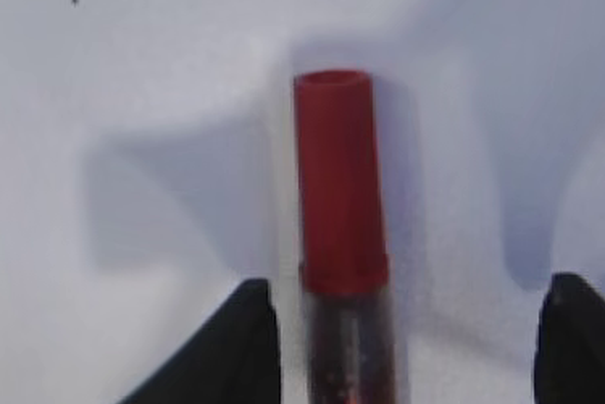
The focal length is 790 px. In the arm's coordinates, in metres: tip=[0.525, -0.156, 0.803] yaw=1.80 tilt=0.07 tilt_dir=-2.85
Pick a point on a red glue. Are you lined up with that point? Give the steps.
Red glue: pixel (339, 196)
Spot straight below the gripper: (403, 283)
Offset right in the picture ~ -0.009 m
Offset up in the picture ~ 0.018 m
Picture right, in the arm's axes = (cos(yaw), sin(yaw)) = (cos(1.80), sin(1.80)) = (-0.227, 0.974)
Picture up, in the arm's axes = (-sin(yaw), cos(yaw)) = (-0.974, -0.227)
Move = offset right * picture right + offset up * picture up = -0.009 * (-0.227, 0.974) + 0.018 * (-0.974, -0.227) = (-0.015, -0.013) m
New position = tip + move = (0.525, -0.156) + (-0.015, -0.013) = (0.510, -0.169) m
Distance to move = sqrt((-0.015)**2 + (-0.013)**2) = 0.01985 m
Lined up (within 0.02 m)? 0.01985 < 0.02, so yes
